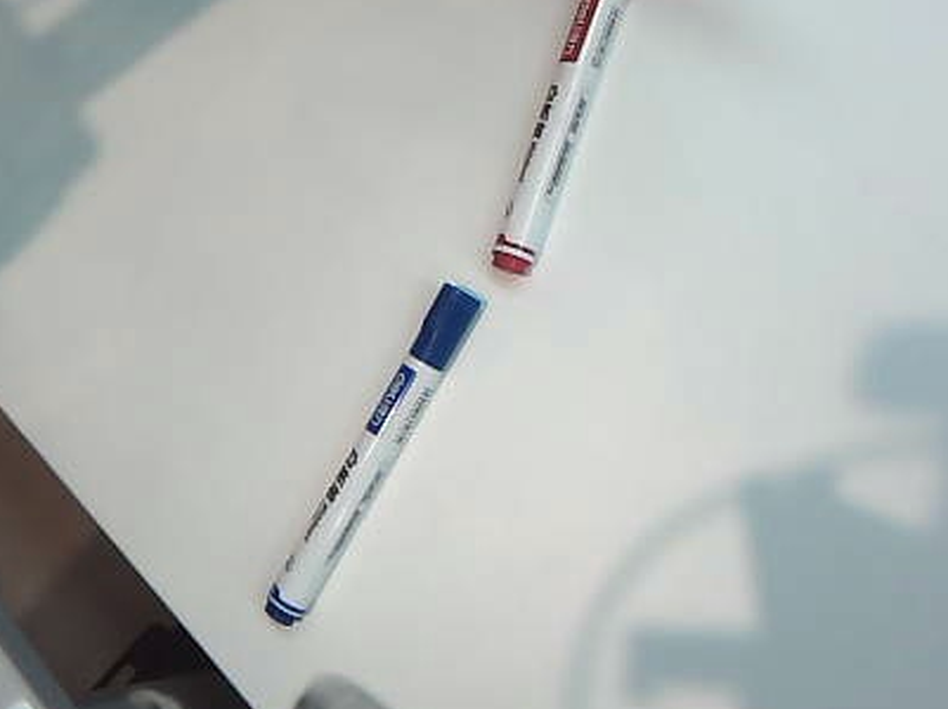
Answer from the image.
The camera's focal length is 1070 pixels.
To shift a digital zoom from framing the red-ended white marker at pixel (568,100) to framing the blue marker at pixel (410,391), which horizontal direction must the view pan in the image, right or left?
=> Left.
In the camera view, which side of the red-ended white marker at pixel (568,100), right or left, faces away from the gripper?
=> Right.
